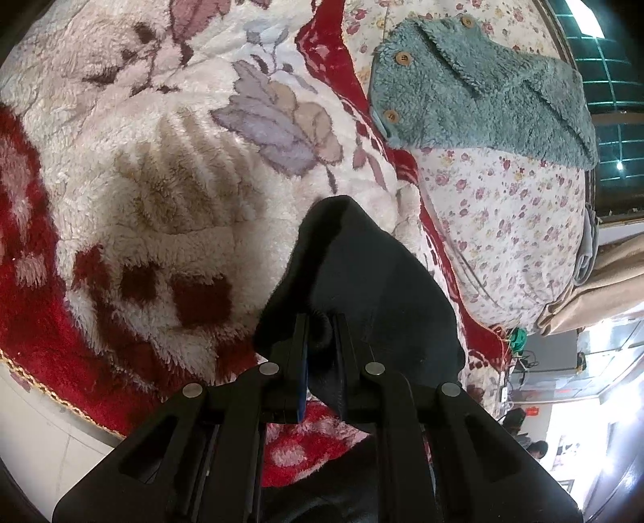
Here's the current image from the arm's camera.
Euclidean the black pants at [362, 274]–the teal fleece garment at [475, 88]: 436 mm
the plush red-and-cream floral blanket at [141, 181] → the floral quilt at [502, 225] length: 699 mm
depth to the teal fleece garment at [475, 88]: 296 mm
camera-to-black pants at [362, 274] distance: 151 mm
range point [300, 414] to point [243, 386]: 20 mm
